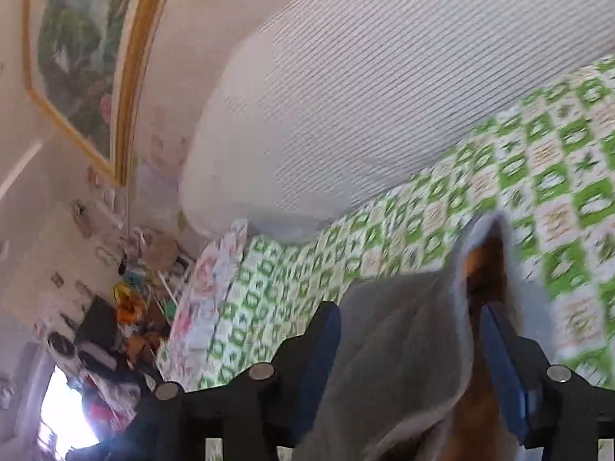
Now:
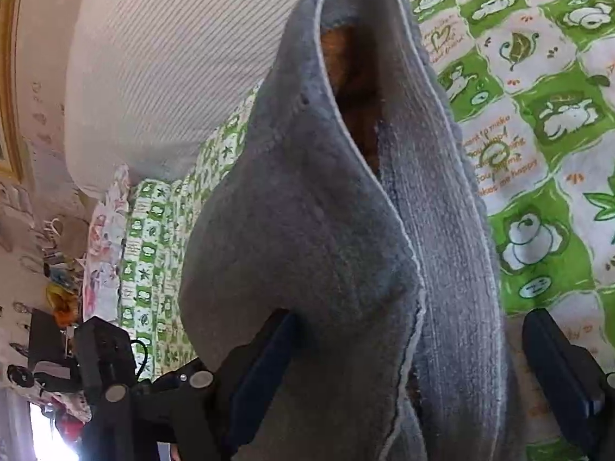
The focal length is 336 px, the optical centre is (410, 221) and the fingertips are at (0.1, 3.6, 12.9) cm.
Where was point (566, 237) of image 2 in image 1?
[609, 379]
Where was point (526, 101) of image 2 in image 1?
[603, 290]
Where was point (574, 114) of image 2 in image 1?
out of view
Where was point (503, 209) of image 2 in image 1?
[575, 356]
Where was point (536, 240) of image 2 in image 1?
[592, 376]
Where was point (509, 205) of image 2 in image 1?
[579, 355]
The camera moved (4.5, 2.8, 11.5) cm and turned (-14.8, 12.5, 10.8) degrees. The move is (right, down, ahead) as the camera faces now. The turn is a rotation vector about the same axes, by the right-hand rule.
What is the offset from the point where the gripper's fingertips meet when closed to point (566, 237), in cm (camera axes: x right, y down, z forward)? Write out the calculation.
Same point in image 1: (609, 379)
Lens distortion: too large to triangulate
Depth ≈ 13.7 cm
Right of the camera ≈ 6.9 cm
Down from the camera ≈ 0.7 cm
From the fingertips = (right, down, depth) − fingertips = (6.9, 0.7, 13.7) − (0.1, 3.6, 12.9) = (6.8, -2.9, 0.8) cm
Between the fingers? no
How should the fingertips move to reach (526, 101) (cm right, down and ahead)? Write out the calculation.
Same point in image 1: (603, 290)
Lens distortion: too large to triangulate
Depth ≈ 16.6 cm
Right of the camera ≈ 6.2 cm
Down from the camera ≈ -6.5 cm
From the fingertips = (right, down, depth) − fingertips = (6.2, -6.5, 16.6) − (0.1, 3.6, 12.9) = (6.1, -10.1, 3.7) cm
Between the fingers? no
